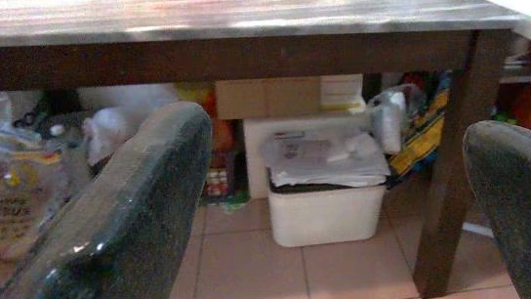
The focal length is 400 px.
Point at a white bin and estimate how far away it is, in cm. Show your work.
Pixel: (322, 192)
Opposite edges: (270, 219), (378, 214)
Size in the image = sqrt((378 - 270)^2 + (219 - 214)^2) = 108 px
Physical size ≈ 27.9 cm
Distance = focal length * physical size / size in the image = 400 * 27.9 / 108 = 103.3 cm
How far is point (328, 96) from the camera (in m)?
1.150
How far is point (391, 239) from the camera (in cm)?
107.9
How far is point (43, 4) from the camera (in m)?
0.652
